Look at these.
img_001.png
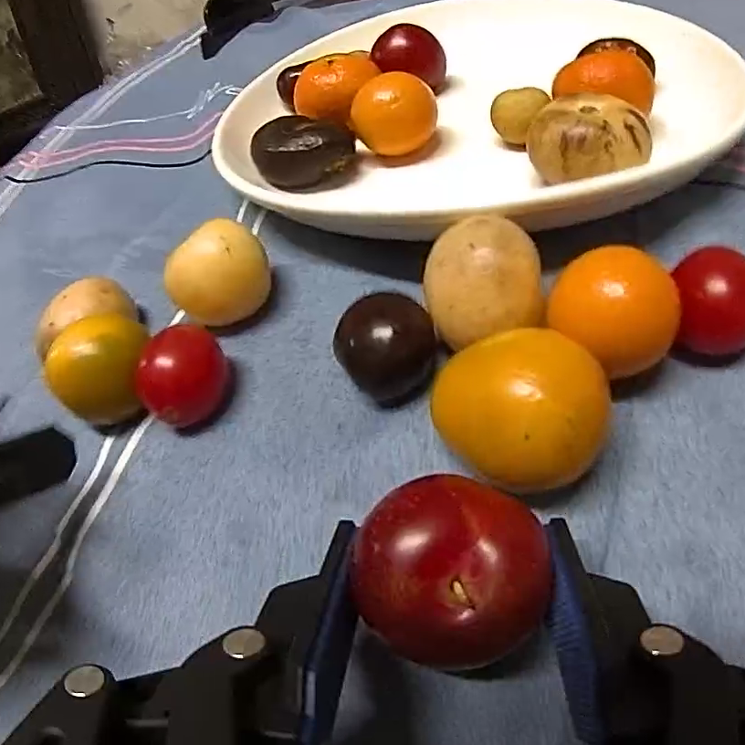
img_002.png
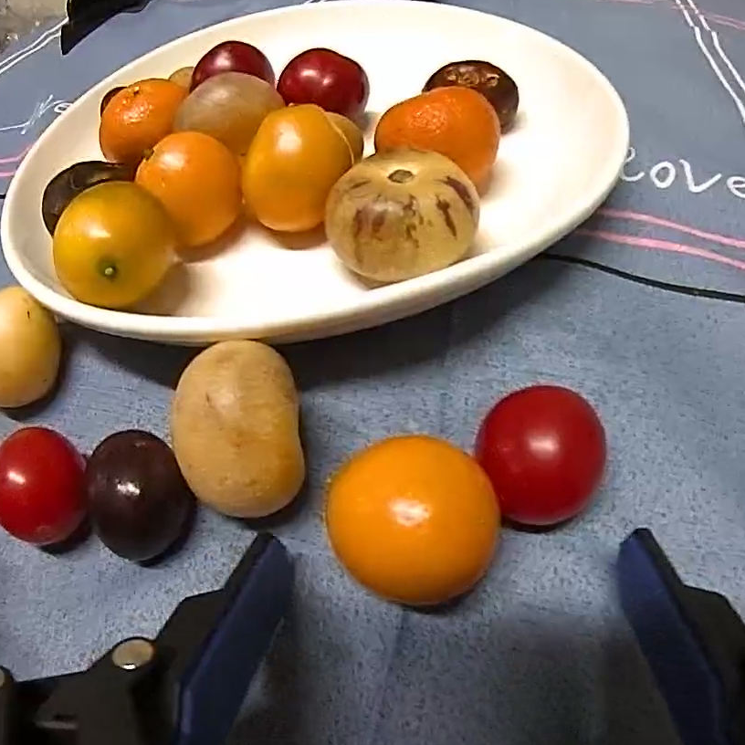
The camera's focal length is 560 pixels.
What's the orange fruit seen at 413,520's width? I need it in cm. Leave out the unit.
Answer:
3.4
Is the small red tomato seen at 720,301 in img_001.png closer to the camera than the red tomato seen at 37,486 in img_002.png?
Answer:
no
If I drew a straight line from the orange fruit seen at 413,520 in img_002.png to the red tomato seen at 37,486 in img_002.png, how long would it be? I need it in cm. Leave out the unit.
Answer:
9.6
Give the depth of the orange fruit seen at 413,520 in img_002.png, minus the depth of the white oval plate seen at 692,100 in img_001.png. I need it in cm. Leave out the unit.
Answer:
-12.3
